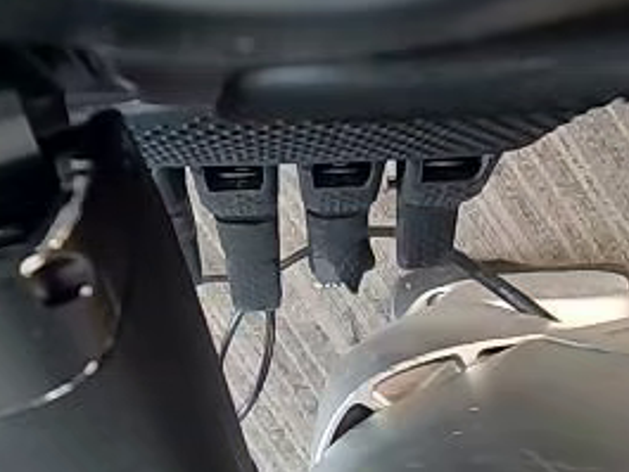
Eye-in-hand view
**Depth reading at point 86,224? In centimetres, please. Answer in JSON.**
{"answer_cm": 5.8}

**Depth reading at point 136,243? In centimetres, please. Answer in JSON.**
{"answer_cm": 6.2}

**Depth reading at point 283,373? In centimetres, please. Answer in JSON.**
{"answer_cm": 60.9}

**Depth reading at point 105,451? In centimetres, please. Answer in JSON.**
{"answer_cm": 5.9}

